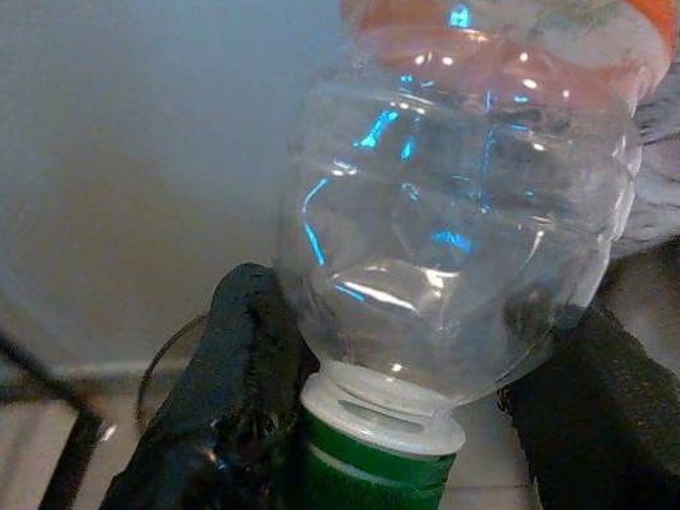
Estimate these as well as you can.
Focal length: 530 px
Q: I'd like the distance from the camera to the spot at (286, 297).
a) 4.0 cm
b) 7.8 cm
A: b
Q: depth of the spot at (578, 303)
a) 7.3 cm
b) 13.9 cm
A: a
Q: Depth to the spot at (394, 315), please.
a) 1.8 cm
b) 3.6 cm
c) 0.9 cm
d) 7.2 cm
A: d
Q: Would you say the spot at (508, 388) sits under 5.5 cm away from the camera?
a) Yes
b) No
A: b
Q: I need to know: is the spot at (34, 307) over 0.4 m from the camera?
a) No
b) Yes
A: b
